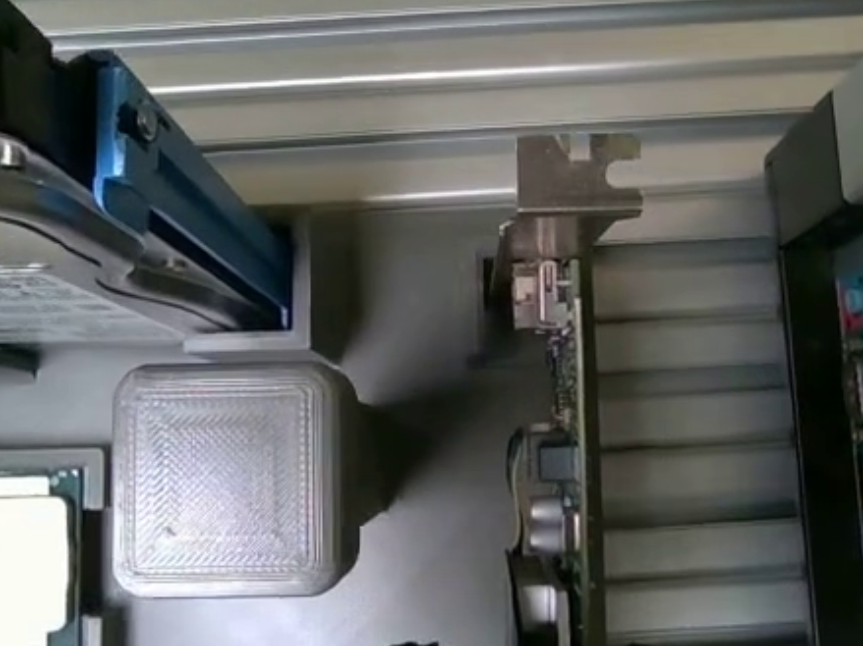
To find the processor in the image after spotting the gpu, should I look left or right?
left
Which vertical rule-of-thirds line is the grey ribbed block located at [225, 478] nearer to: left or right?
left
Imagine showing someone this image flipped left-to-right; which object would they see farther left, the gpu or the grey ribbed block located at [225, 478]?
the gpu
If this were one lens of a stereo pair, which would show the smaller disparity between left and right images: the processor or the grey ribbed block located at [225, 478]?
the processor
